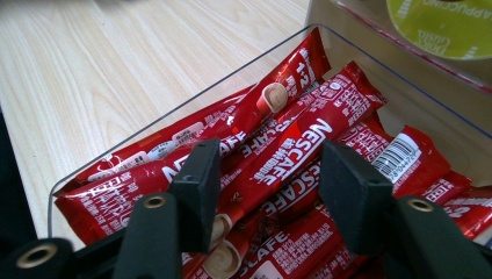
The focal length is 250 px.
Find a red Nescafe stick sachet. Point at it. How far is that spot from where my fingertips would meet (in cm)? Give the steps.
Where the fingertips would meet: pixel (265, 154), depth ≈ 11.2 cm
Red Nescafe stick sachet: pixel (94, 206), depth ≈ 9.3 cm
Forward = object depth − fingertip depth = 9.3 − 11.2 = -1.9 cm
Right of the fingertips ≈ -6.5 cm
Down from the fingertips ≈ 1.8 cm
Total distance = √(forward² + right² + down²) = √((-1.9)² + (-6.5)² + 1.8²) = 7.0 cm
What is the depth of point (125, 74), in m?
0.24
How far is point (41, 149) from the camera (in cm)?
19.1
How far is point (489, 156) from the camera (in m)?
0.10
